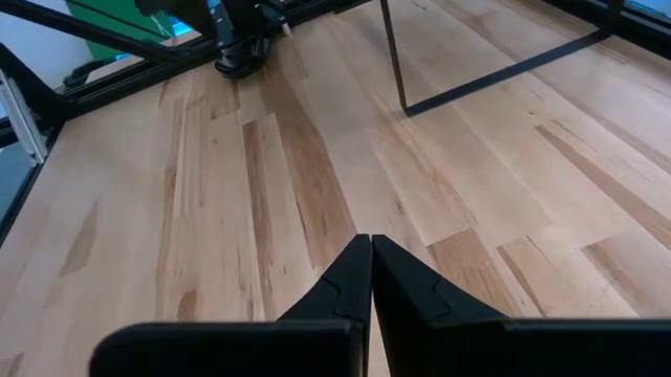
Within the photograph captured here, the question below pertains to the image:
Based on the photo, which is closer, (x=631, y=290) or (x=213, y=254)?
(x=631, y=290)

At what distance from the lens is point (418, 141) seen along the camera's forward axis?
32.9 cm

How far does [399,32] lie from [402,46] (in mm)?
38

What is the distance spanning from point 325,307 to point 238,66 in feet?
1.649

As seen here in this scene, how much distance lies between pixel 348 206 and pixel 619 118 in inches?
9.42

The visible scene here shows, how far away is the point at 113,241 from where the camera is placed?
0.357 m

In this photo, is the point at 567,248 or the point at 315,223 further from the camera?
the point at 315,223

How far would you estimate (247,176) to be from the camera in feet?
1.198

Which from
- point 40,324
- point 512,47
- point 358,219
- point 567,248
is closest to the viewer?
point 567,248

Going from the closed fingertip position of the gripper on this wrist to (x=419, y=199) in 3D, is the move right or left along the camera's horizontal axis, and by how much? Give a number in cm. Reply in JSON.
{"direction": "right", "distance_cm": 5.5}

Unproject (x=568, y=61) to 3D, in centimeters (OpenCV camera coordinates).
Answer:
(23.1, -13.0, 34.3)

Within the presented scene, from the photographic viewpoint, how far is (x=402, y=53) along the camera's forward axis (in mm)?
434

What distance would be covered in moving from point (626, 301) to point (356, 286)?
21.7 centimetres

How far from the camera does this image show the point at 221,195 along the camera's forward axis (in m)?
0.357

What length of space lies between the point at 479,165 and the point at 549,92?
11.3 centimetres

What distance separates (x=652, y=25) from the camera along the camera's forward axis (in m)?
0.317

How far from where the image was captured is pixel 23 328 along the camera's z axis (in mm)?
314

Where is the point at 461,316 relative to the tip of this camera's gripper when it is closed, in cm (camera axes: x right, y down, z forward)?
(1.0, 0.3, -5.1)

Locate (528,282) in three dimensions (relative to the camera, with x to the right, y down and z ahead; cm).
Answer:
(12.3, 6.1, 22.3)

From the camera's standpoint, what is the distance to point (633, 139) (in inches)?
10.52

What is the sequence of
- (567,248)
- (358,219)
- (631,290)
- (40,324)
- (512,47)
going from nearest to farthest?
(631,290) < (567,248) < (358,219) < (40,324) < (512,47)

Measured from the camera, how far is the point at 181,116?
0.485m

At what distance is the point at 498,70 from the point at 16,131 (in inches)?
26.78

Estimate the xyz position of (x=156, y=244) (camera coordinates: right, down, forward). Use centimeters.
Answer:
(-18.4, 5.5, 33.6)

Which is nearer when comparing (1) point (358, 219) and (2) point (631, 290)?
(2) point (631, 290)

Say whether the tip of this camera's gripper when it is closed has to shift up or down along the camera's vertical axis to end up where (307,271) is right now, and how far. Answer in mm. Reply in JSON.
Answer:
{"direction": "down", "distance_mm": 47}

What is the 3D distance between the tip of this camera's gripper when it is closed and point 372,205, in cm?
18.8
